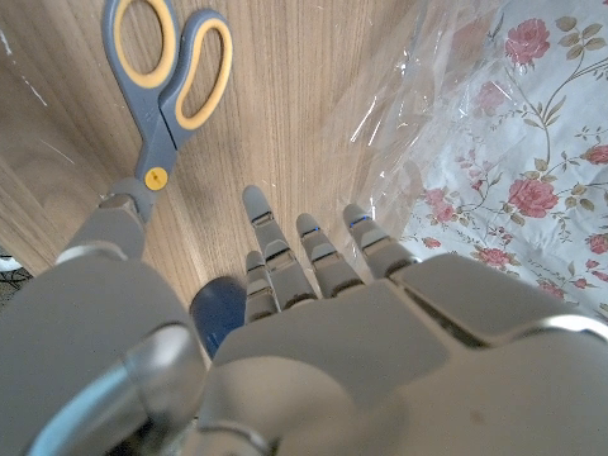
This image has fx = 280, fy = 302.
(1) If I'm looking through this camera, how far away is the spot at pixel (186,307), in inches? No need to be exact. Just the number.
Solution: 12
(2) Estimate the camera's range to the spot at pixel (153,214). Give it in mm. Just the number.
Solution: 218
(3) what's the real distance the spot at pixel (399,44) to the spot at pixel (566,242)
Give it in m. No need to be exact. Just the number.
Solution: 0.57
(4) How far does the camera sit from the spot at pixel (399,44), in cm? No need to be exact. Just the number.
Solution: 37
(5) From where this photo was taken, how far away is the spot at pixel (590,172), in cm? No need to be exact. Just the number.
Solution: 59
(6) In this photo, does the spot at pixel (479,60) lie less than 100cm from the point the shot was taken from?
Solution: Yep
